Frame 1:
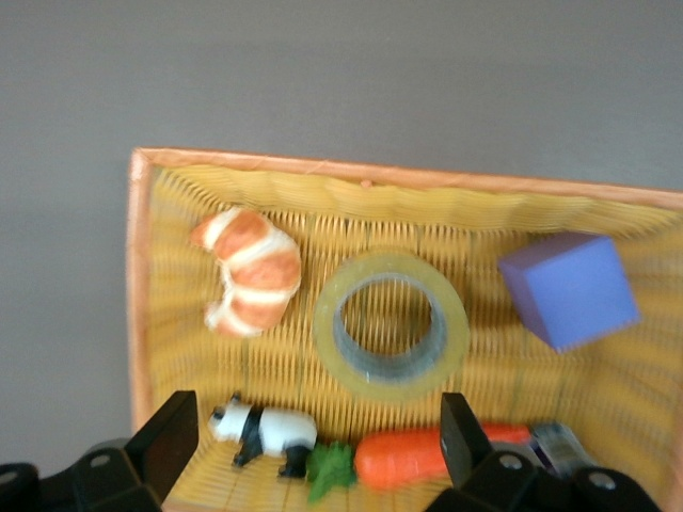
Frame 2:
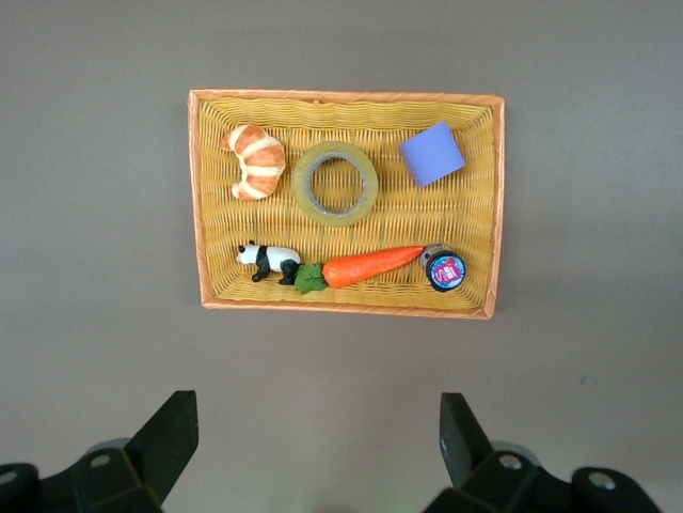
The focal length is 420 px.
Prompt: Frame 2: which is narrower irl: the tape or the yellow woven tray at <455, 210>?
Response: tape

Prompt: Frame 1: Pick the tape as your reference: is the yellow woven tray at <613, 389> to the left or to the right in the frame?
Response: right

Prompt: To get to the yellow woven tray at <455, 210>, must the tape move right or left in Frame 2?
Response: right

